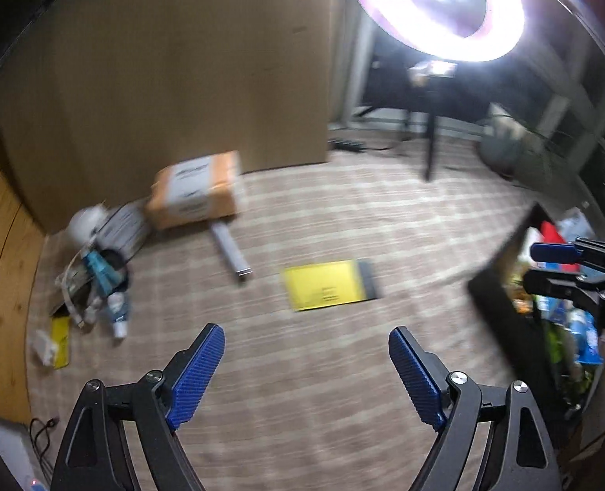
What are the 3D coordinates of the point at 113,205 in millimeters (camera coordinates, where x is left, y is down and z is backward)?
(309, -70, -301)

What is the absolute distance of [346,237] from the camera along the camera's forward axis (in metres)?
0.293

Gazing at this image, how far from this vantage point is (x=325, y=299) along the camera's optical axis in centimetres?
24.8

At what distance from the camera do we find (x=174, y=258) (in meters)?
0.264

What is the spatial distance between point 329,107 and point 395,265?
0.238 m

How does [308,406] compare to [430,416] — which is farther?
[308,406]

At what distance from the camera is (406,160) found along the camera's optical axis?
1.310 feet

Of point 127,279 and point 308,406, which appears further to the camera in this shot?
point 127,279

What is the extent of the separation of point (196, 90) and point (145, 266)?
0.765ft

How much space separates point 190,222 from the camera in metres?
0.280

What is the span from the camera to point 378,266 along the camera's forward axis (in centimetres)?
27.4

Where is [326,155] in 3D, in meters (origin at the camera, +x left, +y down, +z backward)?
(-0.038, -0.144, -0.365)

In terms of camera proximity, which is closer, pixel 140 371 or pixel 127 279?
pixel 140 371

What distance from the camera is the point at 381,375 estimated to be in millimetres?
206

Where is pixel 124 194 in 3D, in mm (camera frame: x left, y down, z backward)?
(280, -83, -298)

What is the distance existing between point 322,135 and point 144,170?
272 mm

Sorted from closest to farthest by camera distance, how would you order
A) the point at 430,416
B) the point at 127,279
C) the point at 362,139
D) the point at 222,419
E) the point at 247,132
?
the point at 430,416, the point at 222,419, the point at 127,279, the point at 247,132, the point at 362,139

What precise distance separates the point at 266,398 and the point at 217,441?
0.228 feet

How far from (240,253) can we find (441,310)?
0.814 feet

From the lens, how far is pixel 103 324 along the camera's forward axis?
8.15 inches

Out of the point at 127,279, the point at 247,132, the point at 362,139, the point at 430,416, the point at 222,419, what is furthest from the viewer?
the point at 362,139

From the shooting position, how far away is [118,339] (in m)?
0.202

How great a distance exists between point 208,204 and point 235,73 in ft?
0.572
